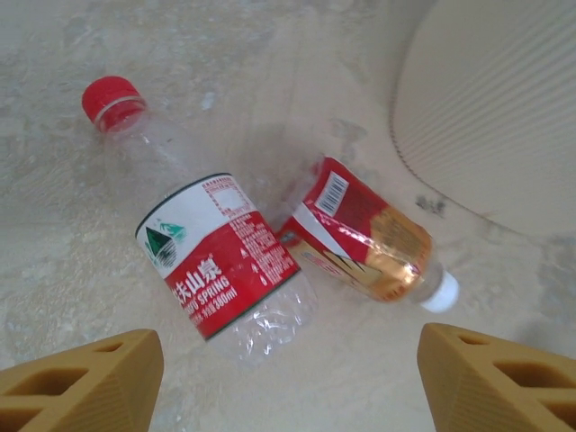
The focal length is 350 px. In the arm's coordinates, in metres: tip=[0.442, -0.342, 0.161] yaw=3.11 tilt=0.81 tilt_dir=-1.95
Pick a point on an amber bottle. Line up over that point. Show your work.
Amber bottle: at (373, 243)
Spot straight below the gripper: (232, 333)
Offset right in the picture ~ 0.079 m
Offset up in the picture ~ 0.049 m
Picture right, in the arm's axes = (cos(yaw), sin(yaw)) = (cos(3.11), sin(3.11)) = (-1.000, 0.032)
Picture up, in the arm's axes = (-sin(yaw), cos(yaw)) = (-0.032, -1.000)
Move = offset right * picture right + offset up * picture up = 0.079 * (-1.000, 0.032) + 0.049 * (-0.032, -1.000) = (-0.081, -0.046) m
Goal = tip + move = (0.442, -0.342) + (-0.081, -0.046) = (0.361, -0.388) m
Distance to move = sqrt((-0.081)**2 + (-0.046)**2) = 0.093 m
Lined up to begin with (within 0.02 m)? 0.093 >= 0.02, so no
